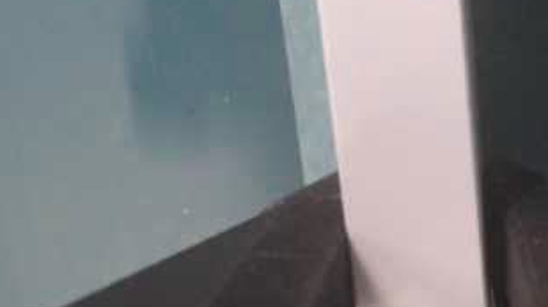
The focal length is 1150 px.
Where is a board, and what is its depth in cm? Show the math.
Position in the image: (410, 226)
Edges: (330, 114), (470, 101)
Span in the image = √((470 − 330)² + (114 − 101)²) = 141 px
Physical span ≈ 1.5 cm
Depth = focal length × physical span ÷ span in the image = 1150 × 1.5 ÷ 141 = 12.2 cm
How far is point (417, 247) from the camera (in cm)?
12.4
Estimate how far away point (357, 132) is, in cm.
12.0
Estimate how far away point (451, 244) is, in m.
0.123
